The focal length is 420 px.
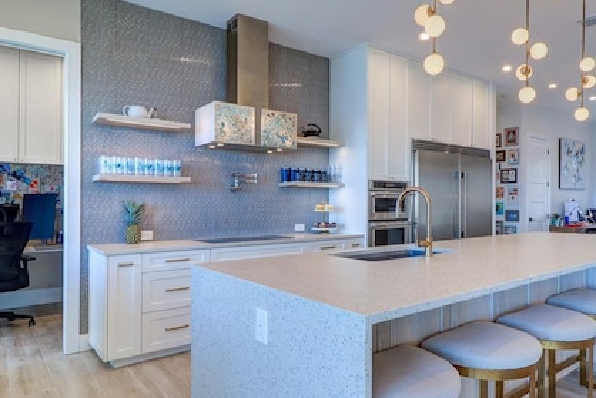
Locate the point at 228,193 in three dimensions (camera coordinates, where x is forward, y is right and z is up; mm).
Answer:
(4146, -643, 48)

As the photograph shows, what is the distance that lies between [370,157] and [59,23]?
281 cm

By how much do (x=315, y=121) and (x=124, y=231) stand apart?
2234 millimetres

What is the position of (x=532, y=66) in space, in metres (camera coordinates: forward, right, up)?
(4.69, 2.77, 1.56)

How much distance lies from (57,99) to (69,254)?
2.27m

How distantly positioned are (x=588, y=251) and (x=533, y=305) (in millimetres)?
462

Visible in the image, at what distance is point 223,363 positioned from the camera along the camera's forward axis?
173cm

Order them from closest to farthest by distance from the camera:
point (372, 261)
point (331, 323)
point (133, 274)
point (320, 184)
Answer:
1. point (331, 323)
2. point (372, 261)
3. point (133, 274)
4. point (320, 184)

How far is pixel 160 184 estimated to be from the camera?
12.5ft

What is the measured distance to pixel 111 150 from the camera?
3.62 metres

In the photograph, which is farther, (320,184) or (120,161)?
(320,184)

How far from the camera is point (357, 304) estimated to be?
3.81 feet

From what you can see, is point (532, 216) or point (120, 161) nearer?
point (120, 161)

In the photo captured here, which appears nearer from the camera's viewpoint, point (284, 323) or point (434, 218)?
point (284, 323)

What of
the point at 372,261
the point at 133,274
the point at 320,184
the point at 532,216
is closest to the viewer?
the point at 372,261

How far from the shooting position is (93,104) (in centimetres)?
354

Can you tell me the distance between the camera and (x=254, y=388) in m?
1.52

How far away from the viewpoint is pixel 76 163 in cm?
345

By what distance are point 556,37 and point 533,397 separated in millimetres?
3689

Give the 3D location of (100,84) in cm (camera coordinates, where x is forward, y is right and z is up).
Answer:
(357, -155, 90)

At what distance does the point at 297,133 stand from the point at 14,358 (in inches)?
119

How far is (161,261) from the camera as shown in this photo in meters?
3.22

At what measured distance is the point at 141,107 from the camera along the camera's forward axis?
354cm
